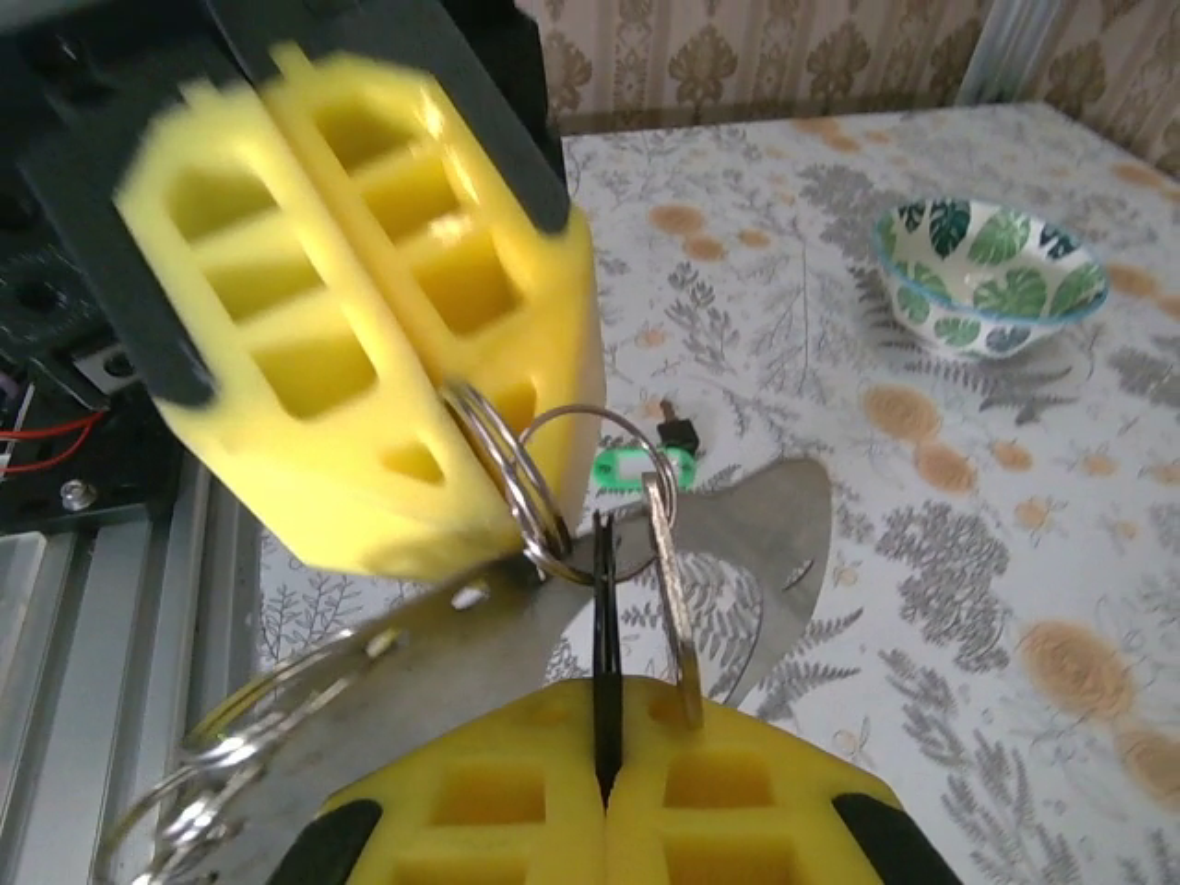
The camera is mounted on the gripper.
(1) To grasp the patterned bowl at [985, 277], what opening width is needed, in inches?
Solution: 4.7 in
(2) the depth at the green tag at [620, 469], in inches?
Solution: 13.4 in
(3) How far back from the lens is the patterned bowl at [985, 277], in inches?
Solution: 17.2 in
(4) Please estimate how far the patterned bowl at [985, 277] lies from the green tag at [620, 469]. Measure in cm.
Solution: 27.2 cm
